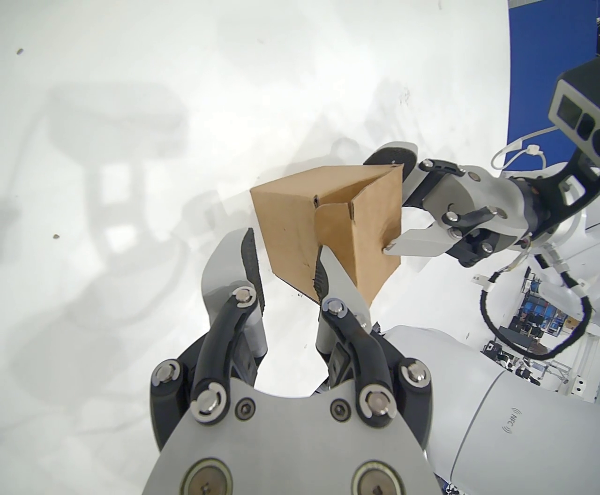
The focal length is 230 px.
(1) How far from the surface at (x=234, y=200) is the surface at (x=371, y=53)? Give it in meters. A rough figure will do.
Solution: approx. 0.20 meters
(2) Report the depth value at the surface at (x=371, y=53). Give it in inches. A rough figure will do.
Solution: approx. 8 inches
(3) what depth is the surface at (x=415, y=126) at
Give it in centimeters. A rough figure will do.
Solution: approx. 28 centimeters
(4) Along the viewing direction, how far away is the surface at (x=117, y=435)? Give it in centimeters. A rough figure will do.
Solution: approx. 17 centimeters
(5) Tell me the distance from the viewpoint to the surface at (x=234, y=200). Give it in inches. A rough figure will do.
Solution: approx. 7 inches
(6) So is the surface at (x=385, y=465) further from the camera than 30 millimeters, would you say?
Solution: yep
